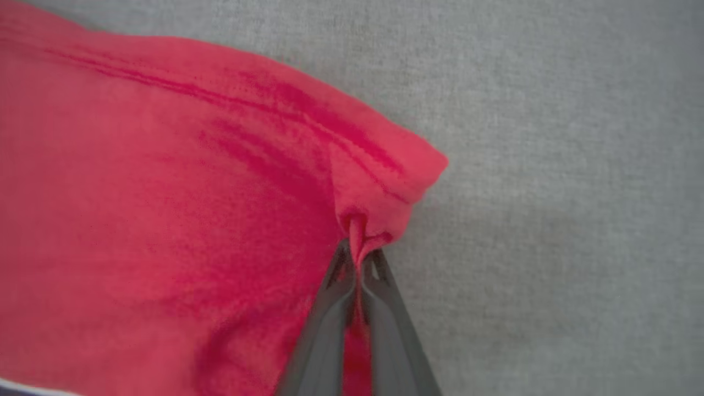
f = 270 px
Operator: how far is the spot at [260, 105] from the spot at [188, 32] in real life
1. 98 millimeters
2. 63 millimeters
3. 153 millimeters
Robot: 2
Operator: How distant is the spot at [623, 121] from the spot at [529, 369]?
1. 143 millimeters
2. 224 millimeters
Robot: 1
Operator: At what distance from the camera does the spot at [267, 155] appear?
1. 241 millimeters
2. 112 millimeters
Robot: 2
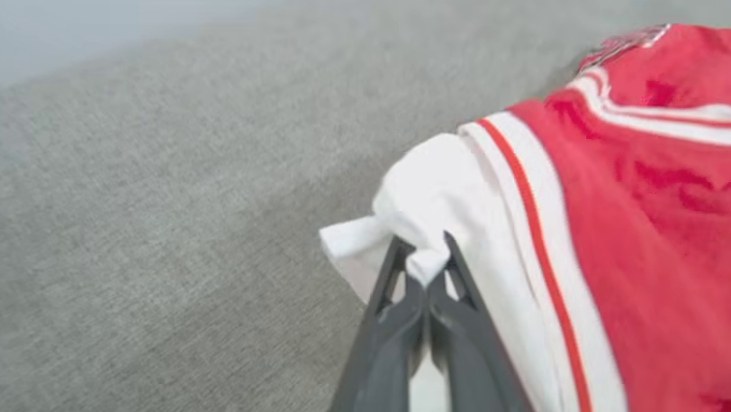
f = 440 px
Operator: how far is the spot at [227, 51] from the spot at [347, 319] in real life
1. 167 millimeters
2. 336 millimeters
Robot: 1
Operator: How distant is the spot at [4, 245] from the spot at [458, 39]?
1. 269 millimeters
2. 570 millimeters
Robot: 1
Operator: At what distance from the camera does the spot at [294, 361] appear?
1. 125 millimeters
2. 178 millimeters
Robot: 2
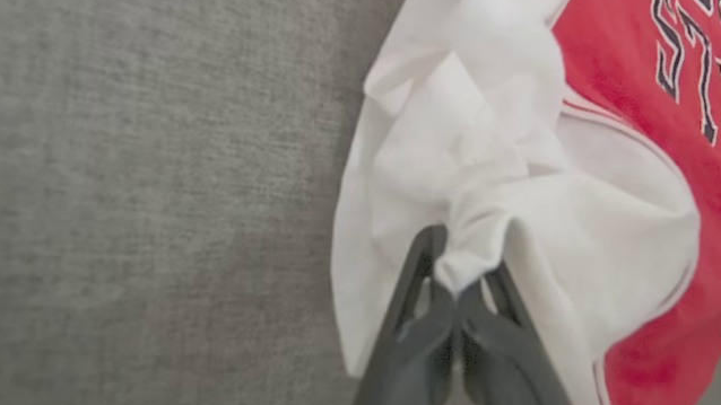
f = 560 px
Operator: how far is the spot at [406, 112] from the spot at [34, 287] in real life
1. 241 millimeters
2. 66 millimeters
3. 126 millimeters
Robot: 2
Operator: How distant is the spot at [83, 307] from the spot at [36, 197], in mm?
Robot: 19 millimeters.
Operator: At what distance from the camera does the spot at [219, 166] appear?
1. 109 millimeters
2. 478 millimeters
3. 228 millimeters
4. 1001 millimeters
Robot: 1
